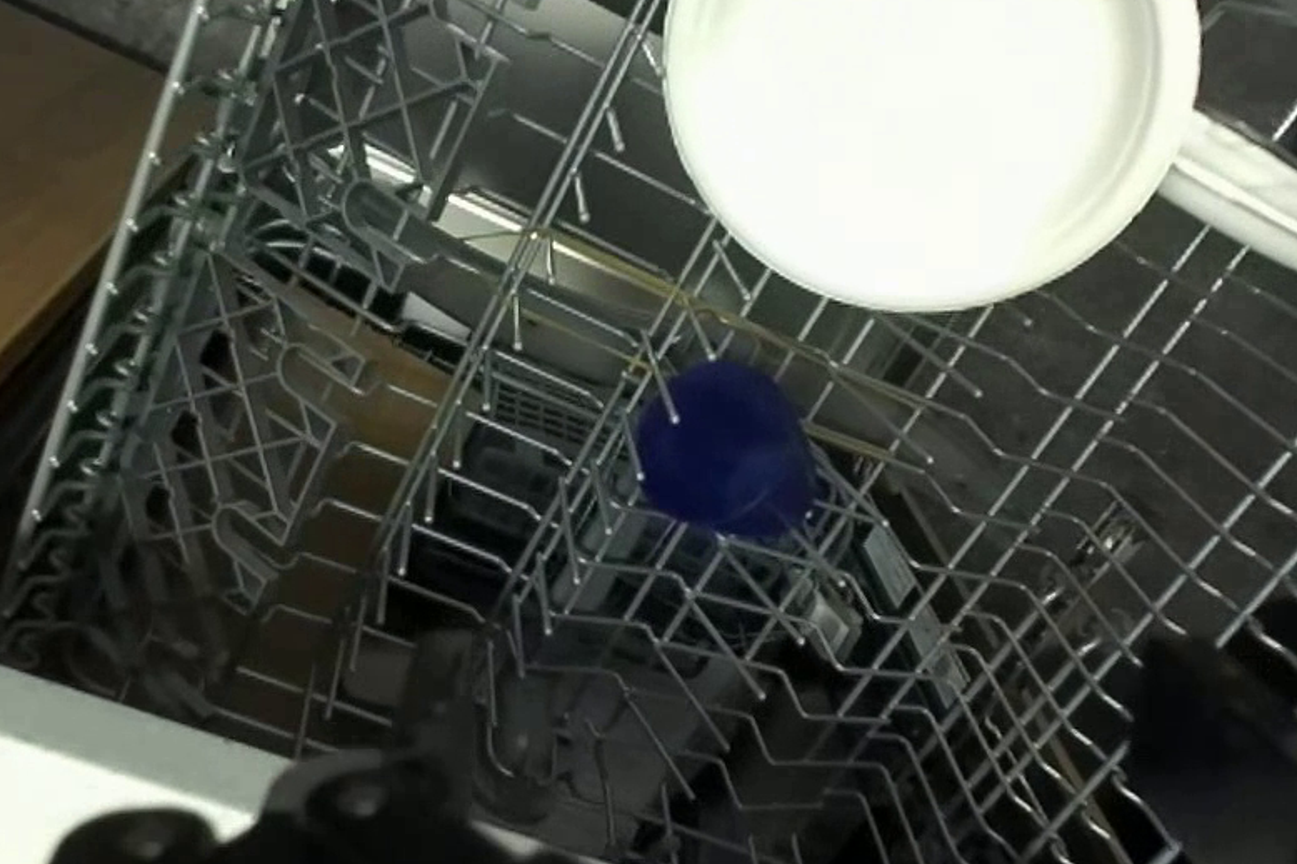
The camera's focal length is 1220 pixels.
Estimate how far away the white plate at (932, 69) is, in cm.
41.5
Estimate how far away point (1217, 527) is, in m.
0.566
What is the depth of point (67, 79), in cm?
89.7
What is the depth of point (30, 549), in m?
0.469
